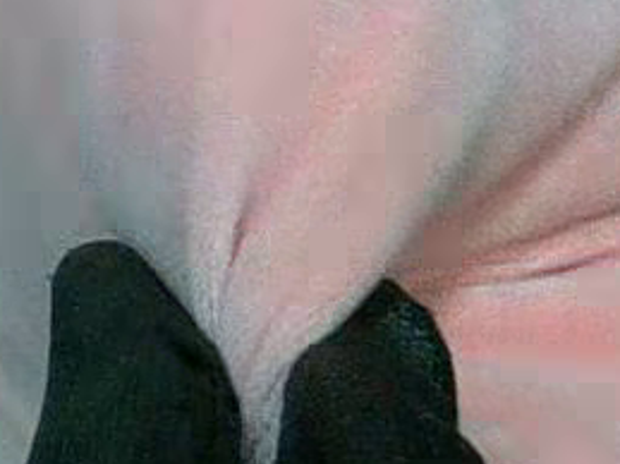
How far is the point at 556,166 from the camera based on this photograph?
0.106m

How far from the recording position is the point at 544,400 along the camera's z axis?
0.098 metres

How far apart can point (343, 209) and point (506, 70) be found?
2.4cm

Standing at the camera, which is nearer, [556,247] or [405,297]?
[405,297]

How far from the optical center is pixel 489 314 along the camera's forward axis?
101 millimetres

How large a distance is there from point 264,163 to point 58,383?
0.080ft

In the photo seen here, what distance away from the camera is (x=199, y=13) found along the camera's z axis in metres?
0.090

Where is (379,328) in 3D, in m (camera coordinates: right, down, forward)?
(0.005, 0.007, 0.076)

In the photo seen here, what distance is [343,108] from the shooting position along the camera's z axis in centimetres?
8.2

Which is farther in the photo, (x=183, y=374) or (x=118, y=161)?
(x=118, y=161)

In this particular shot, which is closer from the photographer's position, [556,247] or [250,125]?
[250,125]

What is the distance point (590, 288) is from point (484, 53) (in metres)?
0.033

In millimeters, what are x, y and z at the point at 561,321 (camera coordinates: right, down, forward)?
(25, 9, 105)

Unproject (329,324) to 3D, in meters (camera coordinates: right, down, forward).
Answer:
(0.001, 0.007, 0.075)

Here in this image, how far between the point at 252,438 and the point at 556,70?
0.051 metres

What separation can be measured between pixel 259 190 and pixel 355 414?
0.070 feet

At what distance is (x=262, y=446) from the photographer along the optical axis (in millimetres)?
70

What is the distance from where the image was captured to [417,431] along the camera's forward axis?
67mm

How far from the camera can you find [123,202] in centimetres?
9.2

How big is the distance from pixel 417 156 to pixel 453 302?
2.0cm

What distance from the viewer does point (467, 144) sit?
9.1 cm
